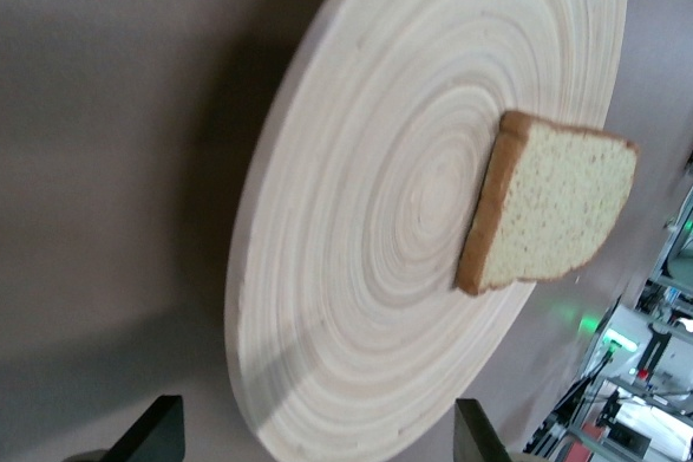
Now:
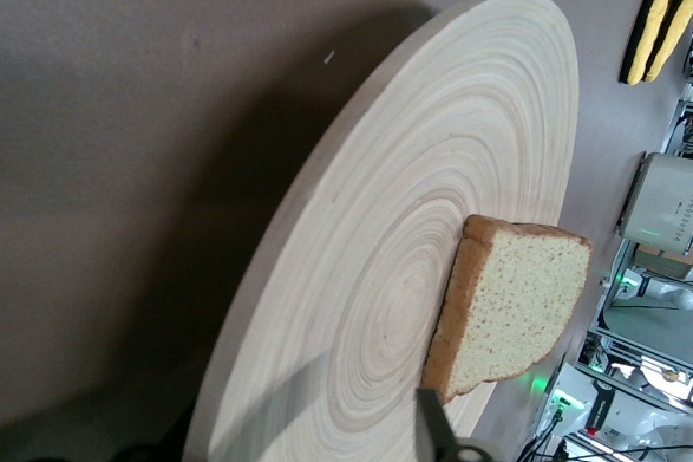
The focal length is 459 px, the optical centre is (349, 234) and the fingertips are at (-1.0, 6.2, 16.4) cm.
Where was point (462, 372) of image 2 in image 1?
[495, 266]
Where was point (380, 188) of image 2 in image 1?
[408, 53]
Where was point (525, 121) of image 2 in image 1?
[567, 7]
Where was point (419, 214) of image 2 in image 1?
[452, 97]
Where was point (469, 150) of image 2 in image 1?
[504, 35]
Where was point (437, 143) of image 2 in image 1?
[468, 20]
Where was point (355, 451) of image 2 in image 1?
[390, 326]
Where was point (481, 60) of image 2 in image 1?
out of view
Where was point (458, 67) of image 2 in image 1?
out of view
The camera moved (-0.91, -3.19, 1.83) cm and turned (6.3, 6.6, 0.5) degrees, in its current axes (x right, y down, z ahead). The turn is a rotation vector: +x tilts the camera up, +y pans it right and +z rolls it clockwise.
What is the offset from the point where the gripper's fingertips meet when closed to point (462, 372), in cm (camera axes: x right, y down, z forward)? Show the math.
In image 1: (495, 266)
Lens distortion: small
With the camera's turn undone = (495, 266) rotated by (-6.3, -6.6, -0.5) degrees = (441, 315)
Shift in y = 315 - 372 = -57 px
Pixels from centre = 315 - 234 = 81 px
Depth = (focal length × move down - pixels from centre × move ahead) / shift = (459 × (-3.19) - 81 × 1.83) / (-57) = (-1464.21 - 148.23) / (-57) = -1612.44 / (-57) = 28.3 cm
Right of the camera = (x - centre x) × depth / focal length = (462 - 349) × 28.3 / 459 = 7.0 cm
Down from the camera = (y - centre y) × depth / focal length = (372 - 234) × 28.3 / 459 = 8.5 cm
From the fingertips = (right, down, depth) - fingertips = (7.0, 8.5, 28.3) - (-1.0, 6.2, 16.4) = (8.0, 2.3, 11.9) cm
Between the fingers? no
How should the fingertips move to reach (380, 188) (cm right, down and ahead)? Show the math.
In image 1: (408, 53)
Lens distortion: small
With the camera's turn undone = (408, 53) rotated by (-6.3, -6.6, -0.5) degrees = (352, 110)
Shift in y = 110 - 188 = -78 px
Pixels from centre = 110 - 234 = -124 px
Depth = (focal length × move down - pixels from centre × move ahead) / shift = (459 × (-3.19) - (-124) × 1.83) / (-78) = (-1464.21 - (-226.92)) / (-78) = -1237.29 / (-78) = 15.9 cm
Right of the camera = (x - centre x) × depth / focal length = (380 - 349) × 15.9 / 459 = 1.1 cm
Down from the camera = (y - centre y) × depth / focal length = (188 - 234) × 15.9 / 459 = -1.6 cm
From the fingertips = (right, down, depth) - fingertips = (1.1, -1.6, 15.9) - (-1.0, 6.2, 16.4) = (2.1, -7.8, -0.5) cm
Between the fingers? no
